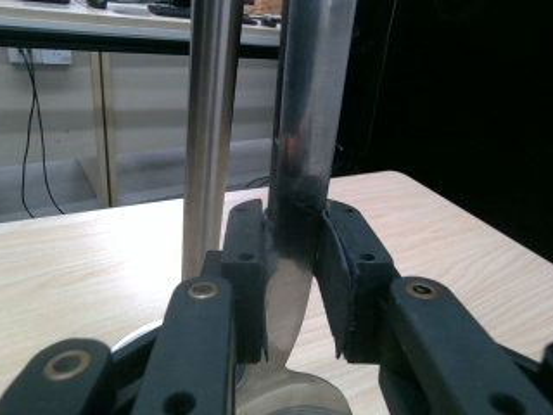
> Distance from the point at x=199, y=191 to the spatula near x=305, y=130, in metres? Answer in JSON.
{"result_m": 0.080}
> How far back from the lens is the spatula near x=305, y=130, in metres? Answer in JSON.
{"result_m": 0.089}
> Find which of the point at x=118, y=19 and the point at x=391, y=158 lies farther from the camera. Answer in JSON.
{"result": "point at x=391, y=158"}
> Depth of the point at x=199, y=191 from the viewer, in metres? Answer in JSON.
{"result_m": 0.158}
